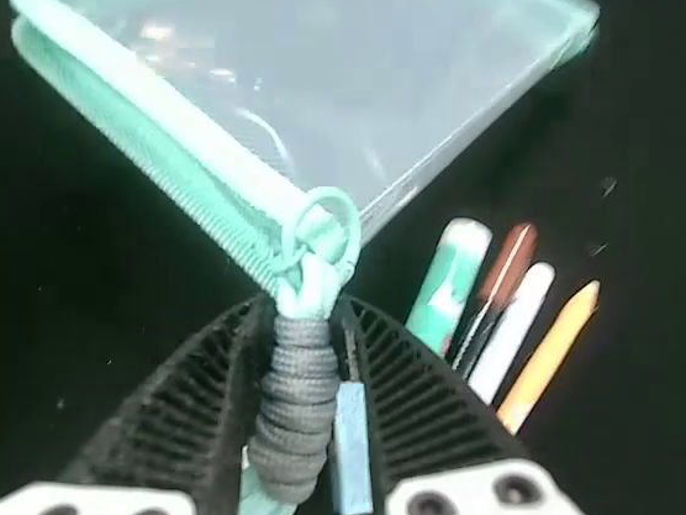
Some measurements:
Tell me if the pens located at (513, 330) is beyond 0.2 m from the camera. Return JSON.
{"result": true}
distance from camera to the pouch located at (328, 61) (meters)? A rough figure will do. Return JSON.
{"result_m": 0.25}
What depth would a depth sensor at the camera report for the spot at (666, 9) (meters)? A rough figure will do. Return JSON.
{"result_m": 0.32}
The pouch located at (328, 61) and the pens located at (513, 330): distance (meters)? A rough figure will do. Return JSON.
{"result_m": 0.15}
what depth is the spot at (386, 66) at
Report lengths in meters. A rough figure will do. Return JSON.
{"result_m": 0.26}
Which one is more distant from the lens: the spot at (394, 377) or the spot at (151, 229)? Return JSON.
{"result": "spot at (151, 229)"}
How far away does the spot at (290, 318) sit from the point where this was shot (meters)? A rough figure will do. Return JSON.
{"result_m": 0.13}
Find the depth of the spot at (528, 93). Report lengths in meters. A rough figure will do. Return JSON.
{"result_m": 0.29}
